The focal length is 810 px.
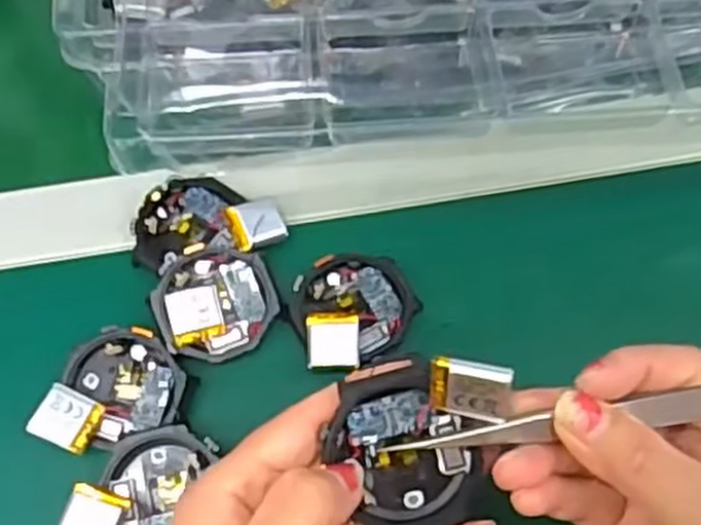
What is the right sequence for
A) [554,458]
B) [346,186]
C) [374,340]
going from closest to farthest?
[554,458], [374,340], [346,186]

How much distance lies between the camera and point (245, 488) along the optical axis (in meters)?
0.239

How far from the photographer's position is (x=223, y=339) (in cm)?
34.3

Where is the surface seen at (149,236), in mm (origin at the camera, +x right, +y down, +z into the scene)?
(-90, -11, 363)

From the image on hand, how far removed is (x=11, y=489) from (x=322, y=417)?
147 millimetres

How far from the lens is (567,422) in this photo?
233mm

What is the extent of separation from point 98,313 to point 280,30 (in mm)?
152

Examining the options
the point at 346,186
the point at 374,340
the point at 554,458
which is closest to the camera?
the point at 554,458

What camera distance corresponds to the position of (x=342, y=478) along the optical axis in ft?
0.785

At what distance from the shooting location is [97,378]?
339 mm

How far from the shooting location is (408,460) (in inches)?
10.19

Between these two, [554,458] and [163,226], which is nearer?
[554,458]

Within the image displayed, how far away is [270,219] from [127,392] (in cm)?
9.5

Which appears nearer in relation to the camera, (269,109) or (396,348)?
(396,348)

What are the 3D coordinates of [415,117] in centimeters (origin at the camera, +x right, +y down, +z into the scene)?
(3.1, -7.0, 39.1)

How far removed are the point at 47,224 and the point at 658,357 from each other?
264 mm

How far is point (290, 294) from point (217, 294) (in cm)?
3.1

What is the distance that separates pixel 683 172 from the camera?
1.255 ft

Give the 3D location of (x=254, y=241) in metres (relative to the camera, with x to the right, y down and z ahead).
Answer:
(-0.042, -0.009, 0.352)

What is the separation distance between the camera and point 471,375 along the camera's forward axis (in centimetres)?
23.5

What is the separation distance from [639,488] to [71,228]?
261 mm

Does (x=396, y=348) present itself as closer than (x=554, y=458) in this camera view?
No

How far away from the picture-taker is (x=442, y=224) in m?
0.377
